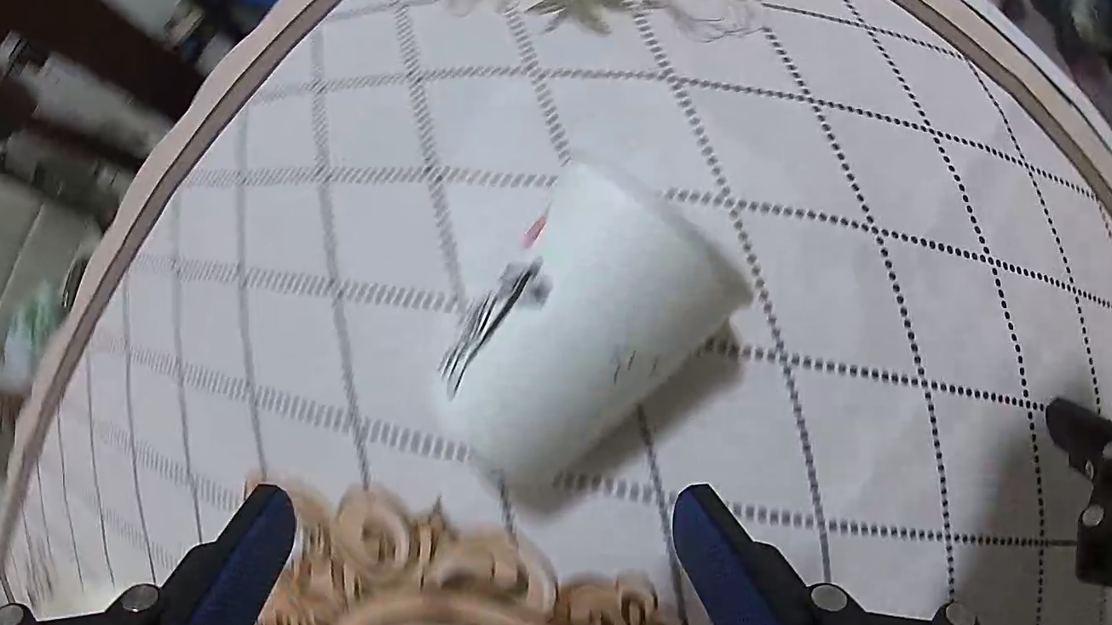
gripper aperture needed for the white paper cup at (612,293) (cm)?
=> 5.8 cm
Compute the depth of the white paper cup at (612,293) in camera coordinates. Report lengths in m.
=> 0.140 m
